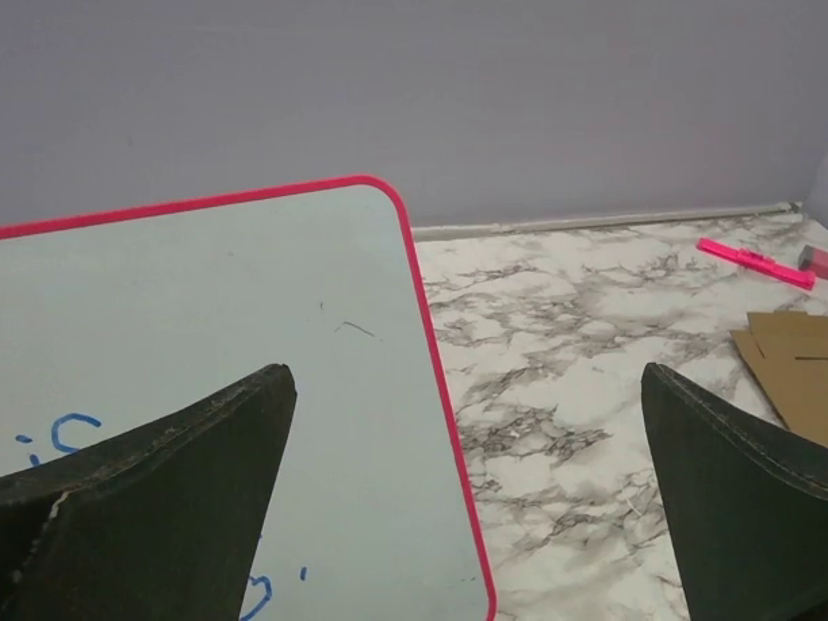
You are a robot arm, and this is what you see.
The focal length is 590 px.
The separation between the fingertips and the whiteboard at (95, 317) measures 22.2 centimeters.
